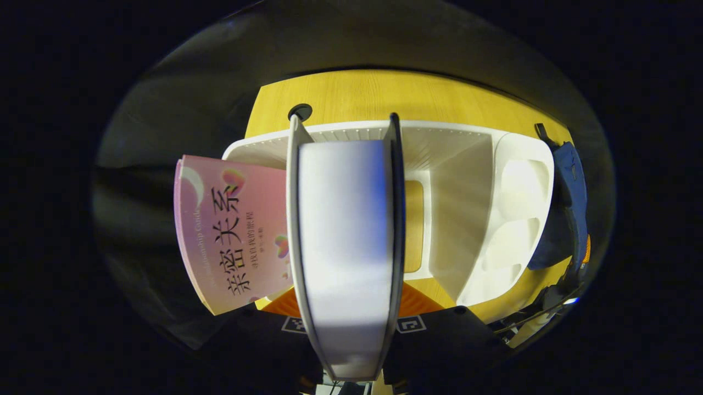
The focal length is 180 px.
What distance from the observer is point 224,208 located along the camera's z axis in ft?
0.377

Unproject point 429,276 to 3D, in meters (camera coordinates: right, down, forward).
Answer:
(0.156, 0.173, 0.304)

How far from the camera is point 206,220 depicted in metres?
0.097

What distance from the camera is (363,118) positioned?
31.0 cm

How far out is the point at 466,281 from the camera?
15.9cm

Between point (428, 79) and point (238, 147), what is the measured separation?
1.376 ft

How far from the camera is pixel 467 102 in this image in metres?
0.275

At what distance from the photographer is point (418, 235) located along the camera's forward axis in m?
0.315

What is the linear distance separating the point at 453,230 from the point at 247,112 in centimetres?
55.6

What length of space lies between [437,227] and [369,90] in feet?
1.123

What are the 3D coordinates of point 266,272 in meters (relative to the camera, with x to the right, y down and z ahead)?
(-0.092, 0.088, 0.159)

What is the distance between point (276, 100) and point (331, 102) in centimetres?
14.0

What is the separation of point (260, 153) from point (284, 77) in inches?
12.64

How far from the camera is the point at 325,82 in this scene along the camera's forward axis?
0.313m

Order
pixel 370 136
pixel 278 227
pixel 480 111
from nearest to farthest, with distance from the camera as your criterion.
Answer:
1. pixel 370 136
2. pixel 278 227
3. pixel 480 111

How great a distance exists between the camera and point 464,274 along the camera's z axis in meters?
0.166

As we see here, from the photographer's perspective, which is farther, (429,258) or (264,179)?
(429,258)

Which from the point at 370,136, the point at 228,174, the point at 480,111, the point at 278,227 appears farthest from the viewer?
the point at 480,111

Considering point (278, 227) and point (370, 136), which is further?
point (278, 227)

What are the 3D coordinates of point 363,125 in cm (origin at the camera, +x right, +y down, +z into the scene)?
(1.0, -7.2, 13.5)

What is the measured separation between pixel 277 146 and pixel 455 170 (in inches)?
8.44

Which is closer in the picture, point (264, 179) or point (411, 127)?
point (411, 127)

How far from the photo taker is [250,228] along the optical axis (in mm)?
144
